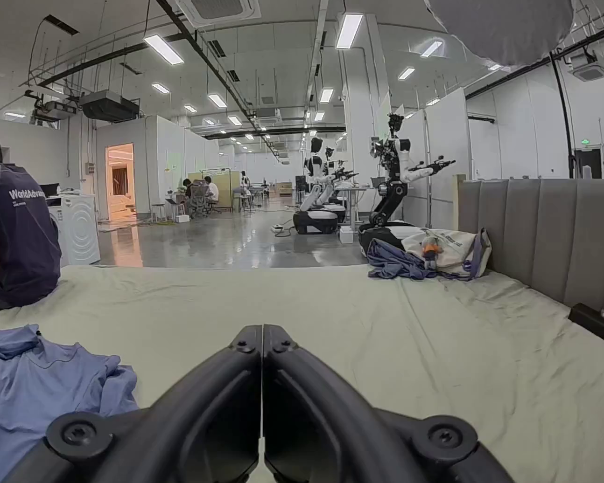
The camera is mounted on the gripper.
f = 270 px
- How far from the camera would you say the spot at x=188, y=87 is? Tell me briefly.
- The spot at x=188, y=87 sits 6.41 meters from the camera.
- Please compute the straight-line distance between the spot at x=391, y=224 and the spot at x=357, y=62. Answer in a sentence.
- A straight line from the spot at x=391, y=224 to the spot at x=357, y=62 would be 5.05 meters long.
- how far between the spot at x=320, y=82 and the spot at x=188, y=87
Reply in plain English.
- Straight-line distance, the spot at x=320, y=82 to the spot at x=188, y=87: 3.93 meters.
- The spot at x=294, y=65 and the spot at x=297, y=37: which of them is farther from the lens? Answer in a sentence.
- Of the spot at x=294, y=65 and the spot at x=297, y=37, the one farther from the camera is the spot at x=294, y=65.
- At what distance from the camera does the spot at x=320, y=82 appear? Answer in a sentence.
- From where the picture was taken, the spot at x=320, y=82 is about 6.81 meters away.
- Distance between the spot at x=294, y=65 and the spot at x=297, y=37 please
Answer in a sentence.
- Measured in 3D, the distance from the spot at x=294, y=65 to the spot at x=297, y=37 is 1.01 meters.
